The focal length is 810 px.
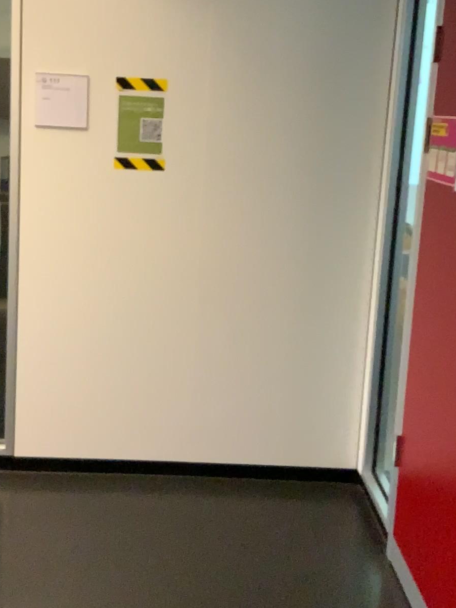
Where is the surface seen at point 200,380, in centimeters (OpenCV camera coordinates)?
(-12, 32, 353)

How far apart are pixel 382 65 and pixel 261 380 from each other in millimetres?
1413

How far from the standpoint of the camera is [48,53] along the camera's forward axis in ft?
10.3

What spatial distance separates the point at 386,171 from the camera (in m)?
3.30

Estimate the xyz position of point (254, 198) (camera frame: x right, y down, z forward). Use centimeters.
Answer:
(11, -44, 335)

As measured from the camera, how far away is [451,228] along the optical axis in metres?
2.52

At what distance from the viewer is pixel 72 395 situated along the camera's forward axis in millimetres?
3502

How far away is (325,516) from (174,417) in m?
0.75

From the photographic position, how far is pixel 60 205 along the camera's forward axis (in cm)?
330

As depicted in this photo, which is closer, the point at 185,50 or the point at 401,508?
the point at 401,508

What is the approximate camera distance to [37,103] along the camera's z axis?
319 cm

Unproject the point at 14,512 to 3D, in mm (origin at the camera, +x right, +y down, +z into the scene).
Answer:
(-822, 801, 3209)

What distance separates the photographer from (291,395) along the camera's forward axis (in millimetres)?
3565

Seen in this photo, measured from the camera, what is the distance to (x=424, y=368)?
276cm

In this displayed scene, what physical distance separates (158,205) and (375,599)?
167 cm

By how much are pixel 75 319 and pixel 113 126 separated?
83cm

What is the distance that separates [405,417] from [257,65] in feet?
4.87

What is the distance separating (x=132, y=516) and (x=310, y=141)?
165 centimetres

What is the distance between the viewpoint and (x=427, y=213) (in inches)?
107
